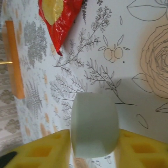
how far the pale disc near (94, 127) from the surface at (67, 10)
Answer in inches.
I get 3.9 in.

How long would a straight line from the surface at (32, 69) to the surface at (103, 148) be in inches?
10.0 in or so.

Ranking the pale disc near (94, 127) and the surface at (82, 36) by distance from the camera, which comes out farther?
The surface at (82, 36).

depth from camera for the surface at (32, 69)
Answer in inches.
The camera is 11.4 in from the surface at (32, 69).

